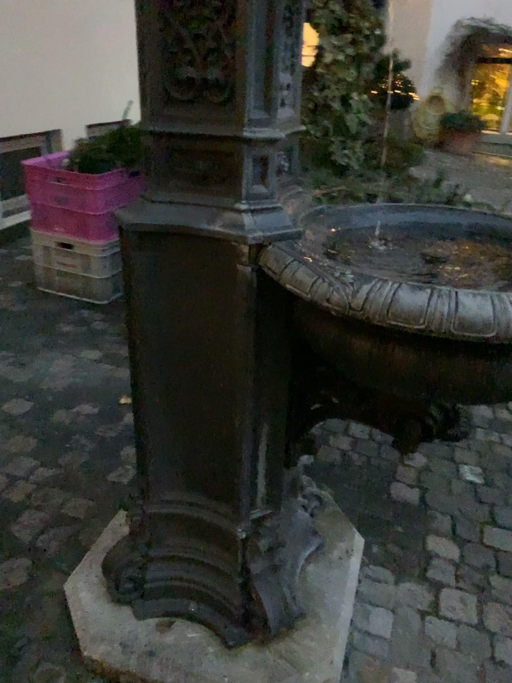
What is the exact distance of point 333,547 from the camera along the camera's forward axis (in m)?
1.53

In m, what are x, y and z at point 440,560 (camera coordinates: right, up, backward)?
(0.56, -0.68, -1.69)

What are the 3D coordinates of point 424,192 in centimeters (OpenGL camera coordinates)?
(73, 61, -244)

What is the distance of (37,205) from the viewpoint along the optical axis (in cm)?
303

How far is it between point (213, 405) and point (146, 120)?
21.9 inches

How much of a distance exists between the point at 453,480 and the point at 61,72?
13.0ft

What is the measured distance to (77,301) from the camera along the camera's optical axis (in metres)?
3.10

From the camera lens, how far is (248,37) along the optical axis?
2.92 ft

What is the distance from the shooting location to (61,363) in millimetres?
2545

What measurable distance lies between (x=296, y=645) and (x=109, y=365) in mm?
1574

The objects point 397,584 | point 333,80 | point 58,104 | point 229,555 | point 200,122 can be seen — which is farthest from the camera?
point 58,104

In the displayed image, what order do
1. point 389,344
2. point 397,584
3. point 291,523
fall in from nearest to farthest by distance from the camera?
point 389,344 → point 291,523 → point 397,584

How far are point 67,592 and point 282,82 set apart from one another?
1.27 m

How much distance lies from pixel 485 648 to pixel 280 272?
118cm

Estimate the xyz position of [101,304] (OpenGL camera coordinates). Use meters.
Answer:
(-0.84, 0.16, -3.09)

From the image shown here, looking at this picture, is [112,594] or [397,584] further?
[397,584]

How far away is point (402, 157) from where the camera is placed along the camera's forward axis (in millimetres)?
2727

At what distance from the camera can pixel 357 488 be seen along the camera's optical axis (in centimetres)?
195

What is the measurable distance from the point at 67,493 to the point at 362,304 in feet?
4.53

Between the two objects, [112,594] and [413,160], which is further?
[413,160]

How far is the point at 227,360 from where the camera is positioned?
109 cm

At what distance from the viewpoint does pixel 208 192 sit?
1.01 m

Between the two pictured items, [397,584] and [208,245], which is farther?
[397,584]
